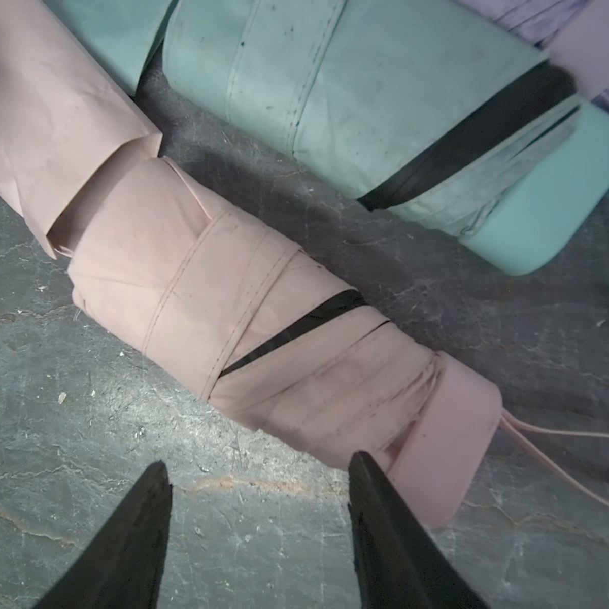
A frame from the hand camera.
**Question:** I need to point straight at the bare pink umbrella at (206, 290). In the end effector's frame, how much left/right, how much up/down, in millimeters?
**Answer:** Left: 18 mm; up: 36 mm

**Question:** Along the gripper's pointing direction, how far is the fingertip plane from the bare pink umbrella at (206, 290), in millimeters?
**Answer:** About 46 mm

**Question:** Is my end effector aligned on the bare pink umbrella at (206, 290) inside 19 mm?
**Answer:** No

